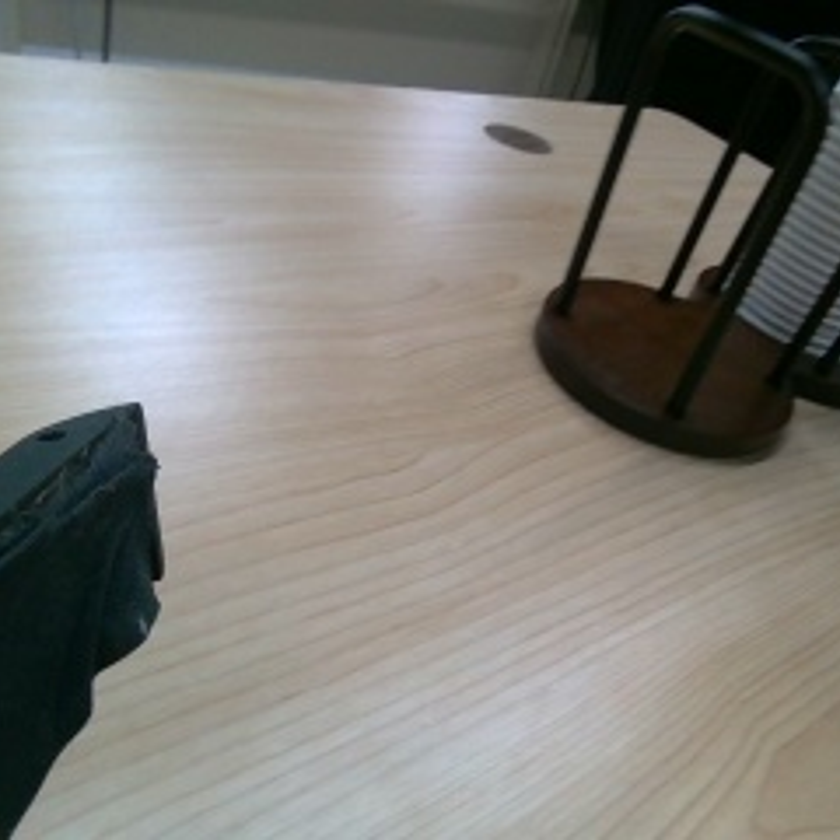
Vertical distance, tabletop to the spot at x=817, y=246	2.3 in.
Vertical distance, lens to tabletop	5.9 in.
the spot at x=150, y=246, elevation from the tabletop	0.0 in.
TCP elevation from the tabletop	3.2 in.
